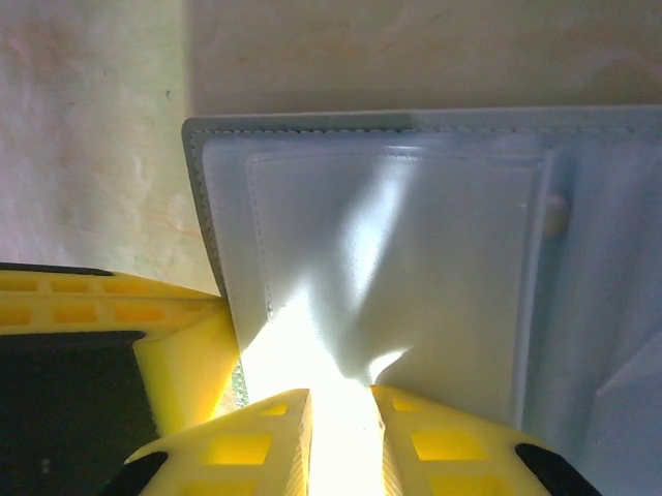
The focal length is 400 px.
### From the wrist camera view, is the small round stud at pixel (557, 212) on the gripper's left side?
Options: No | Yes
No

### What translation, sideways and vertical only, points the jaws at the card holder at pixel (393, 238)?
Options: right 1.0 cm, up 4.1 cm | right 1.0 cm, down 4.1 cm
right 1.0 cm, up 4.1 cm

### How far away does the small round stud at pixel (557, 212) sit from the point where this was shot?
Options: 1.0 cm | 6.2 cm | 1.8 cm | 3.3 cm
6.2 cm

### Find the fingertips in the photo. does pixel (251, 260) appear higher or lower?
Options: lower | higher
higher

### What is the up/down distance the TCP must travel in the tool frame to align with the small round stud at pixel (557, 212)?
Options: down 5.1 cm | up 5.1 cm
up 5.1 cm

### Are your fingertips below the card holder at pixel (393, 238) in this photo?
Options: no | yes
yes

